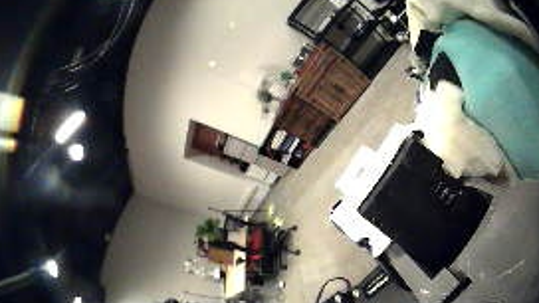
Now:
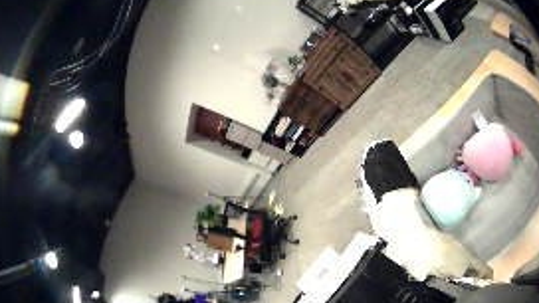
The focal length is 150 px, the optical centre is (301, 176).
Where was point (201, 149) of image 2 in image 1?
[200, 164]
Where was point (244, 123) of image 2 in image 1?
[241, 138]
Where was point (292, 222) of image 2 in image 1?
[292, 233]
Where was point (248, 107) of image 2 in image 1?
[245, 122]
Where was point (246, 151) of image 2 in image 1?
[244, 165]
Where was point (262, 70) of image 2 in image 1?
[257, 85]
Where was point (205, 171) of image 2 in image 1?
[203, 186]
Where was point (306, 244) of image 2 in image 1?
[306, 254]
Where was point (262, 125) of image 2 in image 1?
[258, 139]
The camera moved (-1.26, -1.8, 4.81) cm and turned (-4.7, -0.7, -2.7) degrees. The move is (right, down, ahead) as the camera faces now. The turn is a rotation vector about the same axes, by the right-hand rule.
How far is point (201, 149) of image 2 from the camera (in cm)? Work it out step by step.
Same point in image 1: (200, 164)
Lens distortion: too large to triangulate
Estimated depth ≈ 286.7 cm
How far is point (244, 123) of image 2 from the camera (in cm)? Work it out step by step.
Same point in image 1: (241, 138)
Lens distortion: small
Without the rotation = (241, 138) rotated by (4.7, 0.7, 2.7) degrees = (244, 122)
Shift in y = 122 - 123 = -1 px, too small to triangulate
Estimated depth ≈ 251.7 cm
